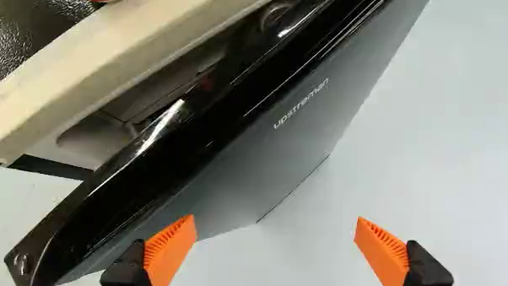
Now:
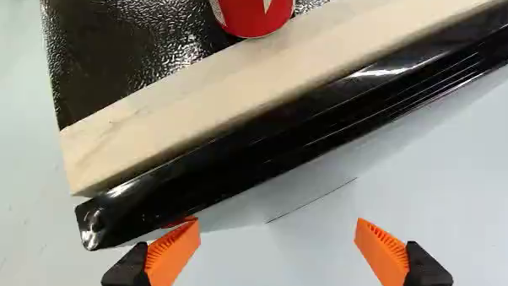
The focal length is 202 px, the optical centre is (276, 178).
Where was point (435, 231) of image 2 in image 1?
[410, 197]
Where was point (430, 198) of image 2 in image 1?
[403, 166]
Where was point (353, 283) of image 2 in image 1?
[337, 256]
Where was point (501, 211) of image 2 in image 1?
[472, 170]
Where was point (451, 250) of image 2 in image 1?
[427, 213]
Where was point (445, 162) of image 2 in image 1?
[414, 129]
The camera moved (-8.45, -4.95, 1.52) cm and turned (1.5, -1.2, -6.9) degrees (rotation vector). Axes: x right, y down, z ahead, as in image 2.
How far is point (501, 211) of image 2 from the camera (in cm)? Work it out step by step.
Same point in image 1: (472, 170)
Lens distortion: too large to triangulate
Depth by eye ~ 83.5 cm
